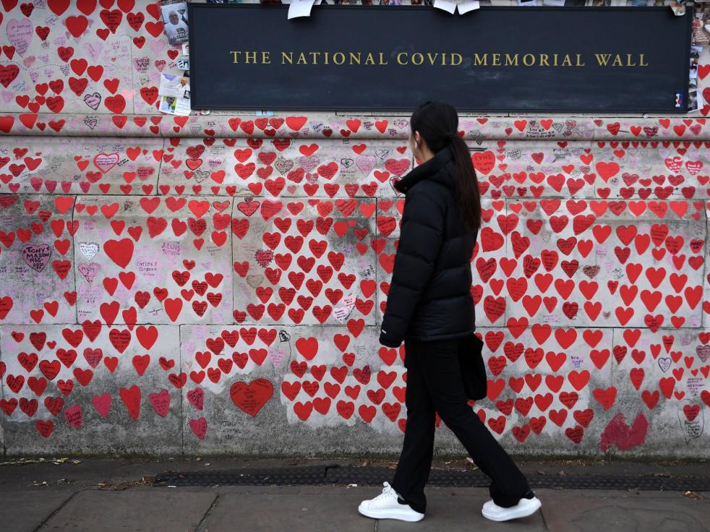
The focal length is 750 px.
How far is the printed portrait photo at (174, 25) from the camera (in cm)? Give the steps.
Edges: (173, 2), (178, 44)
True size: about 27.0 cm
Size in pixels = sqrt((178 - 173)^2 + (44 - 2)^2) = 42 px
Distance = focal length * true size / size in pixels = 750 * 27.0 / 42 = 482.1 cm
